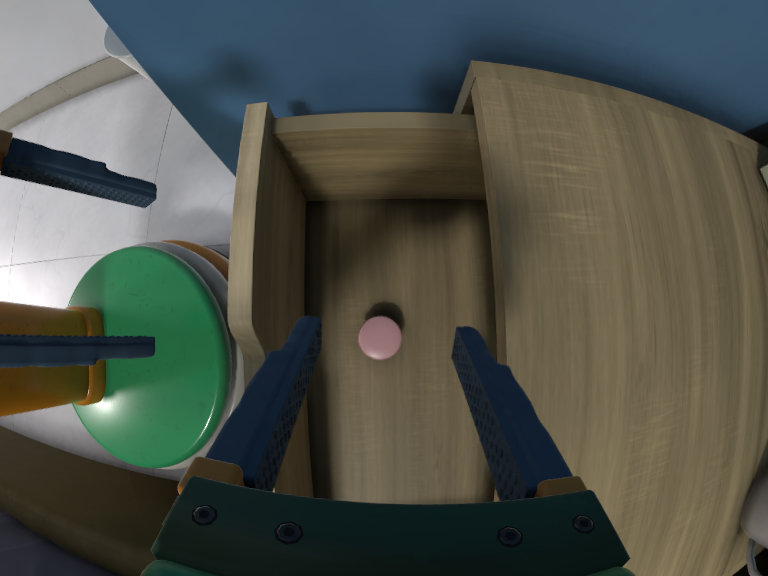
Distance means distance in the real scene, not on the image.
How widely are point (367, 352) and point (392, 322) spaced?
0.119ft

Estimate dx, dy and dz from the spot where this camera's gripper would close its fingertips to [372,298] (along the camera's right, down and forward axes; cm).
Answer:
(-1.4, -1.3, 19.0)

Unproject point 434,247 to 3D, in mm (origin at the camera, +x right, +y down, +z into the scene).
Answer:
(53, -42, 364)

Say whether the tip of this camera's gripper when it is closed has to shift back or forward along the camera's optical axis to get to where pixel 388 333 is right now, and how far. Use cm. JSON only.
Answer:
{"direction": "forward", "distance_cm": 15.8}

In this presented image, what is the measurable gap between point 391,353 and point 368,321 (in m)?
0.037

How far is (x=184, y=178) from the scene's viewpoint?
0.670 m

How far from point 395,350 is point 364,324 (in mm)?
37

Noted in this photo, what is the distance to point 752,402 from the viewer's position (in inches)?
6.89

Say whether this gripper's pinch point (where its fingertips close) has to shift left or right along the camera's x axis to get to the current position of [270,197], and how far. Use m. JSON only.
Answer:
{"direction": "left", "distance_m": 0.082}

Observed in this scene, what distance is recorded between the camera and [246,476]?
0.225 ft

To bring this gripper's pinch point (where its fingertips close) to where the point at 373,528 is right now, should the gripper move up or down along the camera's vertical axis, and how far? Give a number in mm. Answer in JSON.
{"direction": "down", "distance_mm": 16}

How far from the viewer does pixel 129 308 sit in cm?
43.7

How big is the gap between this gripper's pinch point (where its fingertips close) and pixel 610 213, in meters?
0.160

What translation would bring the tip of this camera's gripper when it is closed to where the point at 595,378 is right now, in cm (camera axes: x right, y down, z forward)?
(12.1, 2.9, 1.0)

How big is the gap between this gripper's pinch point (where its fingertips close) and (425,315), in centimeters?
19.3

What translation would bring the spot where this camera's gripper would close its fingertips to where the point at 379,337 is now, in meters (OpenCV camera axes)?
(-0.006, 0.022, 0.157)

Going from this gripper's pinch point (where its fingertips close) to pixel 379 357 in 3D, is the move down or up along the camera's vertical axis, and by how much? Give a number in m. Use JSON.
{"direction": "down", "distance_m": 0.040}

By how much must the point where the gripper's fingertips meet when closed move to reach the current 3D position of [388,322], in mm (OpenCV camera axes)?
(2, 8, 160)

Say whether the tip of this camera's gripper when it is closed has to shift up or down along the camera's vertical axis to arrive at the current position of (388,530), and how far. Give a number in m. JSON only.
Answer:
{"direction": "down", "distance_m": 0.016}

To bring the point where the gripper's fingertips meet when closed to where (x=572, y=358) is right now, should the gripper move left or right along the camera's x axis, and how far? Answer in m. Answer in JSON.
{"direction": "right", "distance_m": 0.104}
